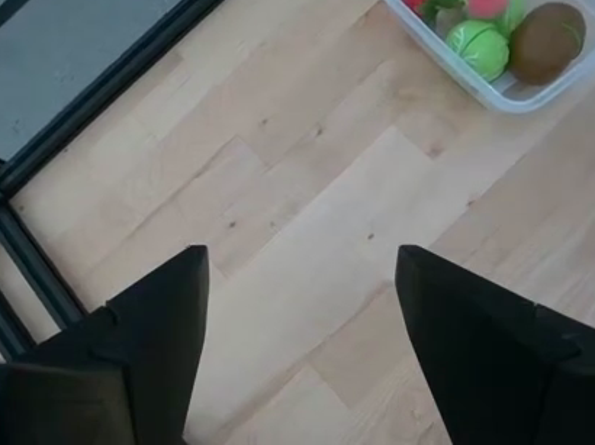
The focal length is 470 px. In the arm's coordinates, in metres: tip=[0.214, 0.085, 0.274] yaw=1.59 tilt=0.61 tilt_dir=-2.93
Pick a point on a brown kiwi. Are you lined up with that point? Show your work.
Brown kiwi: at (547, 36)
Spot straight below the gripper: (326, 295)
Offset right in the image ≈ 0.174 m
Offset up in the image ≈ 0.188 m
Image right, in the arm's axes = (cos(yaw), sin(yaw)) = (cos(1.59), sin(1.59)) = (-0.019, 1.000)
Image up, in the arm's axes = (-sin(yaw), cos(yaw)) = (-1.000, -0.019)
Move = offset right × image right + offset up × image up = 0.174 × (-0.019, 1.000) + 0.188 × (-1.000, -0.019) = (-0.191, 0.170) m
Goal = tip + move = (0.214, 0.085) + (-0.191, 0.170) = (0.023, 0.255) m
Distance to move = √((-0.191)² + 0.170²) = 0.256 m
Lined up (within 0.02 m)? 0.256 ≥ 0.02, so no
